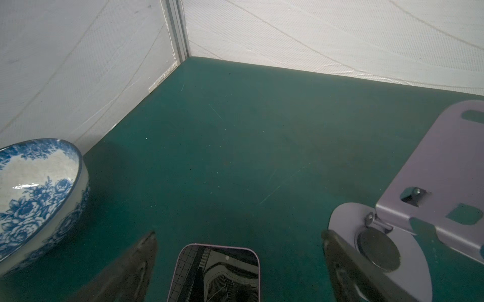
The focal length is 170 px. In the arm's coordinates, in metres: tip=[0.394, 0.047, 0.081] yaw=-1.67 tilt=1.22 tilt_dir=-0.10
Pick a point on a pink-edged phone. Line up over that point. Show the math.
Pink-edged phone: at (217, 272)
Where the gripper would land: (239, 267)
Gap right in the image ≈ -0.019 m
Gap up in the image ≈ -0.004 m
Image right, in the arm's axes = (cos(yaw), sin(yaw)) = (cos(-1.67), sin(-1.67)) = (-0.099, -0.995)
Image up, in the arm's axes = (-sin(yaw), cos(yaw)) = (0.995, -0.099)
Move = gap right × image right + gap up × image up = -0.019 × (-0.099, -0.995) + (-0.004) × (0.995, -0.099) = (-0.002, 0.019) m
Target = tip + move = (0.394, 0.047) + (-0.002, 0.019) = (0.392, 0.066) m
Distance to move = √((-0.002)² + 0.019²) = 0.019 m
Lined up to begin with (within 0.02 m)? 0.019 < 0.02, so yes
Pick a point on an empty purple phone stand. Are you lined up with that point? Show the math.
Empty purple phone stand: at (431, 183)
Where the gripper would land: (239, 267)
Gap right in the image ≈ 0.123 m
Gap up in the image ≈ 0.028 m
Image right, in the arm's axes = (cos(yaw), sin(yaw)) = (cos(-1.67), sin(-1.67)) = (-0.099, -0.995)
Image up, in the arm's axes = (-sin(yaw), cos(yaw)) = (0.995, -0.099)
Move = gap right × image right + gap up × image up = 0.123 × (-0.099, -0.995) + 0.028 × (0.995, -0.099) = (0.016, -0.125) m
Target = tip + move = (0.394, 0.047) + (0.016, -0.125) = (0.410, -0.078) m
Distance to move = √(0.016² + (-0.125)²) = 0.126 m
Lined up (within 0.02 m)? 0.126 ≥ 0.02, so no
